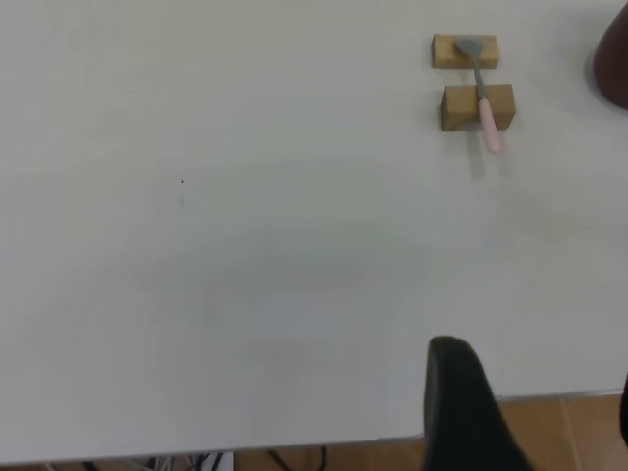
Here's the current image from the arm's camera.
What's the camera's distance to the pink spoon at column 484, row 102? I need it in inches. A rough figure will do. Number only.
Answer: 21
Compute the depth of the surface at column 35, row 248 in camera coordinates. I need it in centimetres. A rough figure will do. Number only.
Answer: 52
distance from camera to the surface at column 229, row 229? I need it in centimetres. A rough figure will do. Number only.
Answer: 53
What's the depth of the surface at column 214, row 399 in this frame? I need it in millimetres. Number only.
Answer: 464
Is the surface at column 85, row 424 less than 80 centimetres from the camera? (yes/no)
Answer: yes
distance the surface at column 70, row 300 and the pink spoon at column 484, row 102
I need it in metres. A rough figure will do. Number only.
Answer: 0.39
